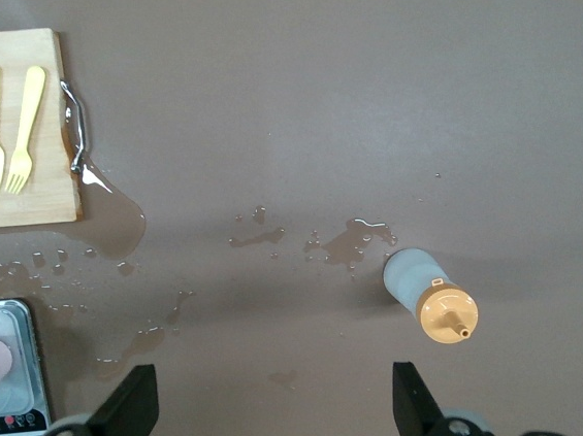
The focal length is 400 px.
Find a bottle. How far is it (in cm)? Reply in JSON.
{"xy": [443, 308], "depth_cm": 36.5}
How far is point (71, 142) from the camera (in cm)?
50.8
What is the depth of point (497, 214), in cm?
51.2
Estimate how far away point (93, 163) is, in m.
0.521
